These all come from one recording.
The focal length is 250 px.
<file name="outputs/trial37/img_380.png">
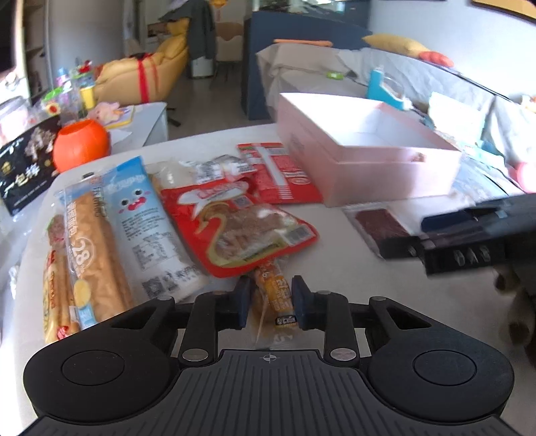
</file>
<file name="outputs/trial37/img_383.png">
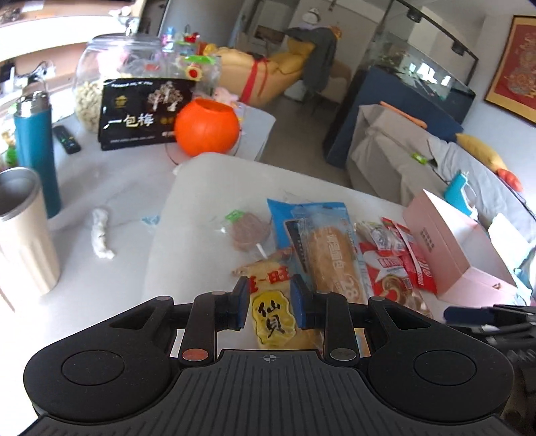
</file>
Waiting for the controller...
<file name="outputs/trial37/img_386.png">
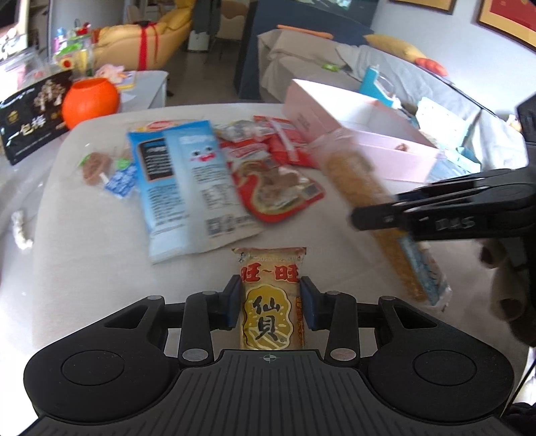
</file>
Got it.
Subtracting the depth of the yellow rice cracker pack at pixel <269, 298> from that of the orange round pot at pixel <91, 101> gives 11 inches.
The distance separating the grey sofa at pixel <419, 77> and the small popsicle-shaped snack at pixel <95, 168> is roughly 60 inches.
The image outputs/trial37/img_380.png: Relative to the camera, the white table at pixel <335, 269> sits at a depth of 7 inches.
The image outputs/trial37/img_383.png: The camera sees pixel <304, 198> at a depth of 14 inches.
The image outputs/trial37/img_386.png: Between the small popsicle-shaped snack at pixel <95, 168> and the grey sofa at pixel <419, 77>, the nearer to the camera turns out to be the small popsicle-shaped snack.
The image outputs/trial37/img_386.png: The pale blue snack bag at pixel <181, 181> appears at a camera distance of 8 inches.
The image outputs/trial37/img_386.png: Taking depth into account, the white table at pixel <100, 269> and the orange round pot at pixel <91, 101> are 18 inches apart.
